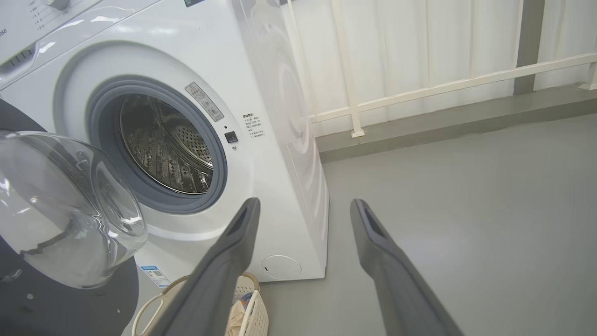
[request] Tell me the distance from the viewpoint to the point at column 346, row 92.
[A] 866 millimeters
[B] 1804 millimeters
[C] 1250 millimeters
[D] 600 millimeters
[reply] C
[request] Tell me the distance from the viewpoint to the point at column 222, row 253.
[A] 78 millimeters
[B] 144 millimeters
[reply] A
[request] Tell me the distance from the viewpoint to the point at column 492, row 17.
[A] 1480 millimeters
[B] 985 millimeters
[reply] B
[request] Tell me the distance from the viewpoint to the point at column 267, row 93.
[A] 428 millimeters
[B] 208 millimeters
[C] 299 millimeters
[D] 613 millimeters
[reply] A
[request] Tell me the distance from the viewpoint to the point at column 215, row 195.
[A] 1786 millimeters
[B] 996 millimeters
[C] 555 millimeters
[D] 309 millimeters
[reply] C
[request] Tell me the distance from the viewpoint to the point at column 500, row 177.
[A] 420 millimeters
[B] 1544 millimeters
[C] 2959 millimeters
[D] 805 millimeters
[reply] D
